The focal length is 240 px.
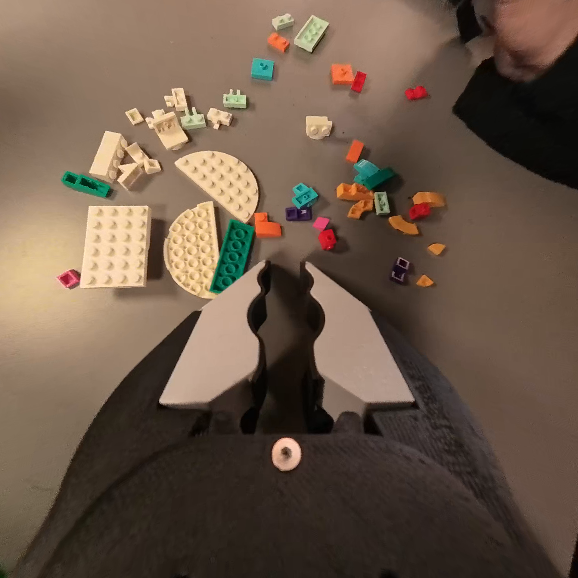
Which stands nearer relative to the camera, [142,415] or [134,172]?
[142,415]

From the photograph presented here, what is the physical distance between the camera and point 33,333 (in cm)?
13.4

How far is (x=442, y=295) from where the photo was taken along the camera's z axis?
0.161 metres

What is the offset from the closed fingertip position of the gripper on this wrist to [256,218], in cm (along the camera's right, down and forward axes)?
(-2.2, -3.1, 0.6)

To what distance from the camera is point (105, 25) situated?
18.5cm

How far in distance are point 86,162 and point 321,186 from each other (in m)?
0.157

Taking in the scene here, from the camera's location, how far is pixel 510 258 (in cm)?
17.1

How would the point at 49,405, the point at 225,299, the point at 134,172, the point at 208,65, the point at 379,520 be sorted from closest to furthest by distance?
the point at 379,520 → the point at 225,299 → the point at 49,405 → the point at 134,172 → the point at 208,65

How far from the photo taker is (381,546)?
0.129 ft

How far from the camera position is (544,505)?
0.137 m

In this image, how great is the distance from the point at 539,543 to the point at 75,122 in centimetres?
38.0

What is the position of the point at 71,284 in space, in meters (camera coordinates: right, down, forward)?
(-0.125, -0.003, 0.139)

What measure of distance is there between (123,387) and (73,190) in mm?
155

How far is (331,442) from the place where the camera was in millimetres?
52

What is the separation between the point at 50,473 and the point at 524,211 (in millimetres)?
336

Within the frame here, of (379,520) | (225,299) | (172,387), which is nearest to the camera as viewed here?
(379,520)

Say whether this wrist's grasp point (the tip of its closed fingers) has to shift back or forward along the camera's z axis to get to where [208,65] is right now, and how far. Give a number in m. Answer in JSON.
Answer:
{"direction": "forward", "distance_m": 0.033}

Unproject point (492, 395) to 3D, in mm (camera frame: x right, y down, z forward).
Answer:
(125, 65, 149)

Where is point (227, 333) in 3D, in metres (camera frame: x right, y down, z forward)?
(-0.022, 0.015, 0.085)

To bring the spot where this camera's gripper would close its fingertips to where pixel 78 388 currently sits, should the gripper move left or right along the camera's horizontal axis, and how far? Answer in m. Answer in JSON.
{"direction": "left", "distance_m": 0.114}

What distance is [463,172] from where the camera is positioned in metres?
0.184

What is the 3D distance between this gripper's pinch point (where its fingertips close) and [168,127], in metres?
0.126

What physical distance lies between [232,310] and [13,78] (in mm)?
240

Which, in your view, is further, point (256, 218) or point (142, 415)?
point (256, 218)

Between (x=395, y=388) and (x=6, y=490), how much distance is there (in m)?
0.187

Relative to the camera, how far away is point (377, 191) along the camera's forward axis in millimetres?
175

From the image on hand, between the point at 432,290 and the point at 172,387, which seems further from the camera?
the point at 432,290
